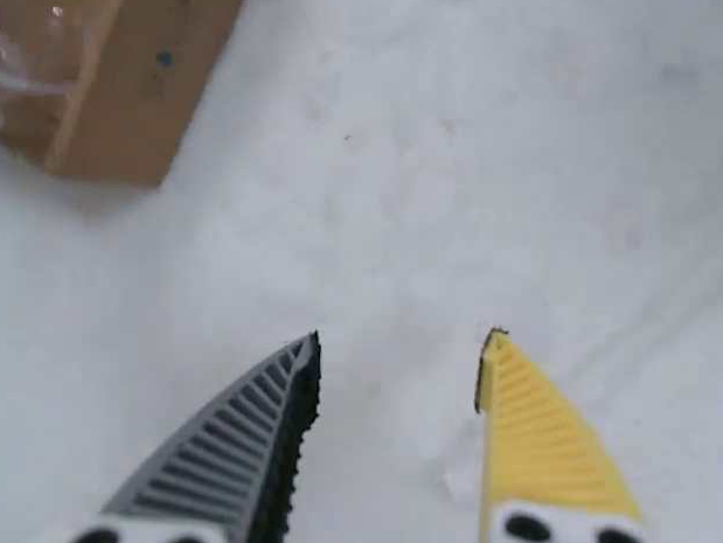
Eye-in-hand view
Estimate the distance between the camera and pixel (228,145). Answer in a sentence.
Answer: The z-distance from the camera to pixel (228,145) is 21.6 centimeters.
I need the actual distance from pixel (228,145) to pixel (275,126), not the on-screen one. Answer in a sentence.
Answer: Measured in 3D, the distance from pixel (228,145) to pixel (275,126) is 2.2 centimeters.
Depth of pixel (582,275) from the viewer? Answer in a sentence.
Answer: The distance between the camera and pixel (582,275) comes out to 18.0 centimeters.
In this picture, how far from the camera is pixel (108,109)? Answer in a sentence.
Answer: The estimated depth of pixel (108,109) from the camera is 17.0 centimeters.
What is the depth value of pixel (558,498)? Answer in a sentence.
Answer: Measured from the camera, pixel (558,498) is 8.2 centimeters away.
